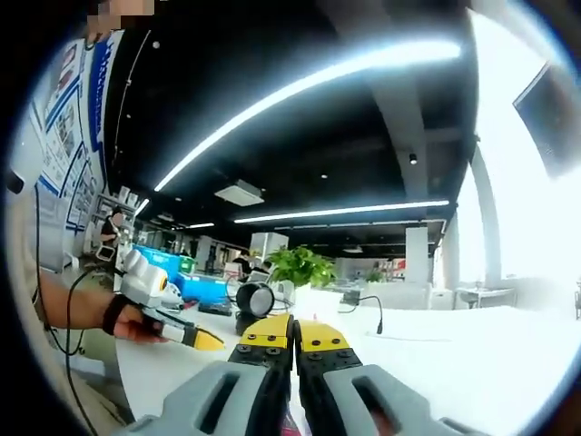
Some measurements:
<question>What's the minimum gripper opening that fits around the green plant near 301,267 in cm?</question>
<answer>~19.9 cm</answer>
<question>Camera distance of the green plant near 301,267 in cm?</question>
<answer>~94.3 cm</answer>
